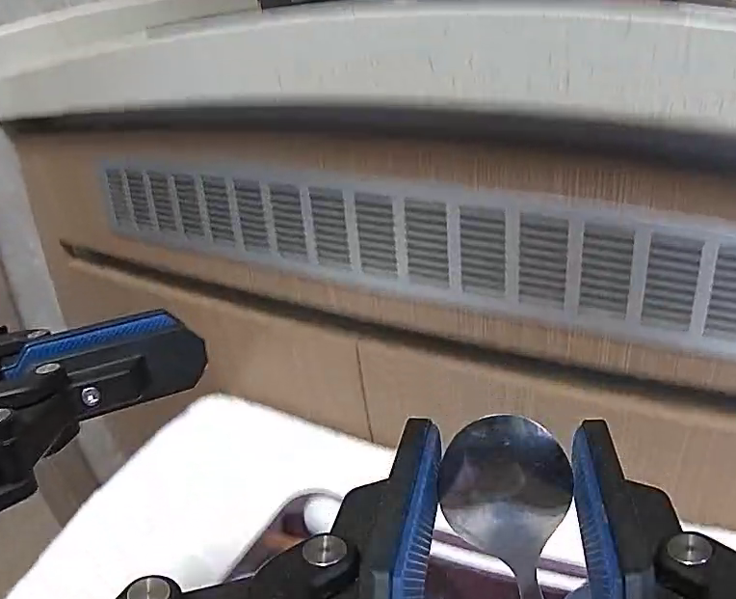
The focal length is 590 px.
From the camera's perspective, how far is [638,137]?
0.269m

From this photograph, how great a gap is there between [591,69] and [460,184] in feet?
0.368

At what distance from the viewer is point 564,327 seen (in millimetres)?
344

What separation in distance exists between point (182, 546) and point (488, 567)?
0.258m

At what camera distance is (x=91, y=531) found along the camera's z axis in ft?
1.375

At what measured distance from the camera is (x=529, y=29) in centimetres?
25.2

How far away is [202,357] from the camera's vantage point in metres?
0.170

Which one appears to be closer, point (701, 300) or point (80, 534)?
point (701, 300)

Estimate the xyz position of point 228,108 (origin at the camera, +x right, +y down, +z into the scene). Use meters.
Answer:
(-0.106, -0.136, 0.412)

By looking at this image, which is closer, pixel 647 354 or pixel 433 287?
pixel 647 354

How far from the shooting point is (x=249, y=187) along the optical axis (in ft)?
1.424

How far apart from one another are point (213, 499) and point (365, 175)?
27.7cm

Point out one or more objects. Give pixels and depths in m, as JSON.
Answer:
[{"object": "pale stone counter", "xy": [510, 51], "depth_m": 0.262}, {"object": "shiny round metal spoon", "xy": [504, 479], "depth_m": 0.129}, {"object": "long grey vent grille", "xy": [450, 253], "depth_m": 0.364}]

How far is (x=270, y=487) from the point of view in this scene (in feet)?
1.489

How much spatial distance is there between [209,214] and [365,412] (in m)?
0.205

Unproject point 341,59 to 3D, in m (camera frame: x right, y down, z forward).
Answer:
(-0.019, -0.133, 0.315)

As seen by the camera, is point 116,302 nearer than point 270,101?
No

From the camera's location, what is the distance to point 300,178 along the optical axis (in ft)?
1.321
